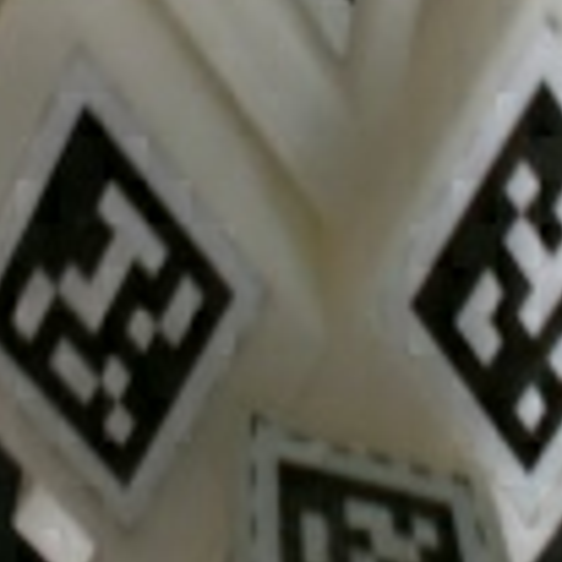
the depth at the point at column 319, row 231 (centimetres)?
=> About 8.9 cm
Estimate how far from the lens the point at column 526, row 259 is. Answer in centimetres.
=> About 8.2 cm
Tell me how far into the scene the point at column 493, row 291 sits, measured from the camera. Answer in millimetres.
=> About 82 mm
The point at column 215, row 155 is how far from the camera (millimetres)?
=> About 89 mm
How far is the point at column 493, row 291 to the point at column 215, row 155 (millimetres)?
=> About 29 mm
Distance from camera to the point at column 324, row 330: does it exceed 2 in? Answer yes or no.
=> Yes
